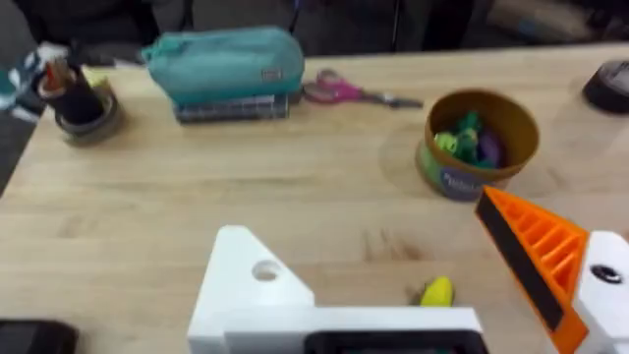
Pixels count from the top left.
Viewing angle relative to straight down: 32°
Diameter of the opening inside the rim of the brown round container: 5 in
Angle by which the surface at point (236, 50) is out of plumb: 45°
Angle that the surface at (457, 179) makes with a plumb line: 7°
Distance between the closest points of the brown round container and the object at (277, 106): 8 in
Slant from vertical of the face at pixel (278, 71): 15°
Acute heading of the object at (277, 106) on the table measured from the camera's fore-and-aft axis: 89°
